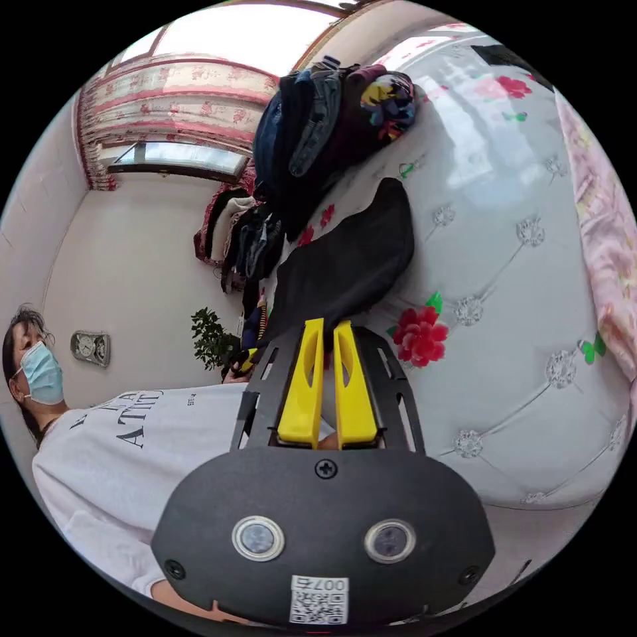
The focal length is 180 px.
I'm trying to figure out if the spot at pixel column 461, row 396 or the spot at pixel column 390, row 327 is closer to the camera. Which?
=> the spot at pixel column 461, row 396
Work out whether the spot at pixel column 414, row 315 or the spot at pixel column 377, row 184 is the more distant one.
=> the spot at pixel column 377, row 184
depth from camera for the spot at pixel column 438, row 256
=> approx. 0.202 m
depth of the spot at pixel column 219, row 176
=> approx. 1.204 m
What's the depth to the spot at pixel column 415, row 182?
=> approx. 0.238 m
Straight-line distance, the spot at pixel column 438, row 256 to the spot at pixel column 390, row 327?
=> approx. 0.121 m
